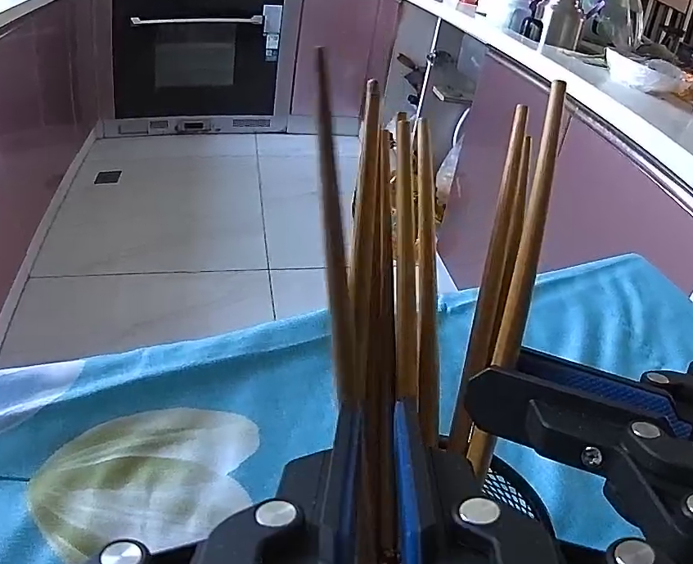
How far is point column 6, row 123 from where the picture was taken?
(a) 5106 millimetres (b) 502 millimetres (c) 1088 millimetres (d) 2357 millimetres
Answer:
(c)
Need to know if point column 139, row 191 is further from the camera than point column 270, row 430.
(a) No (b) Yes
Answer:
(b)
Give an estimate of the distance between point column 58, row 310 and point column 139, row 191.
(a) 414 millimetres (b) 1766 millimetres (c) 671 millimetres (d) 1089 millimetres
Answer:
(c)
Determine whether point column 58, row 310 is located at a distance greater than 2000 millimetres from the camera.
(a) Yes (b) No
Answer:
(b)
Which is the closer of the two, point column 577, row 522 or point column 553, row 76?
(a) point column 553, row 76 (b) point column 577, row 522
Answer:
(b)
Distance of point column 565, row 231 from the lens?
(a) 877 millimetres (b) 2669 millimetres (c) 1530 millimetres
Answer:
(a)
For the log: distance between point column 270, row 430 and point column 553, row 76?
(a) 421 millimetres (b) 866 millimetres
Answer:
(b)
